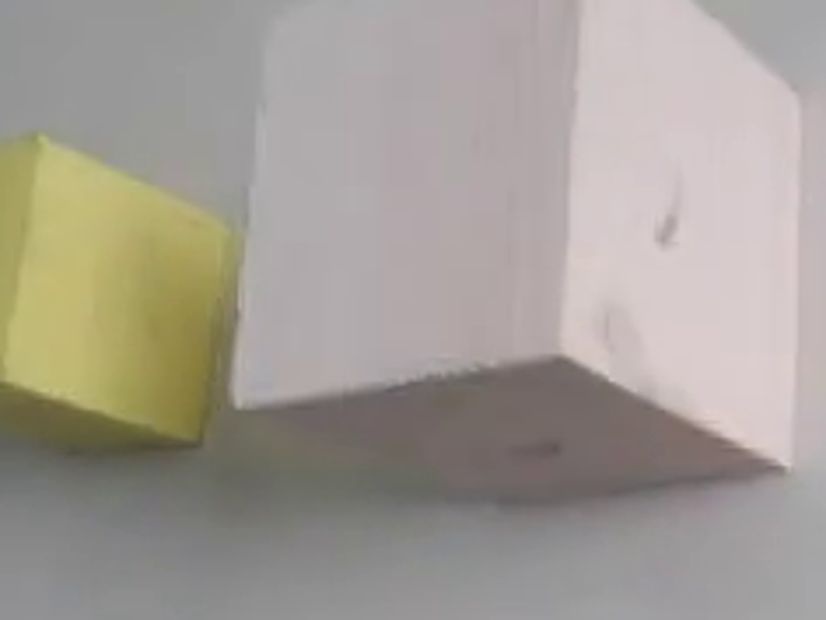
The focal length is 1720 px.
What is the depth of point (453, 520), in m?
0.403
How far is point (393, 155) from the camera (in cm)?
32.0
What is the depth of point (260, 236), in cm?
33.7
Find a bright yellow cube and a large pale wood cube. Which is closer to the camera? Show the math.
Bright yellow cube: at (54, 299), depth ≈ 42.1 cm
Large pale wood cube: at (519, 281), depth ≈ 29.6 cm
Comparison: 29.6 < 42.1
Answer: large pale wood cube
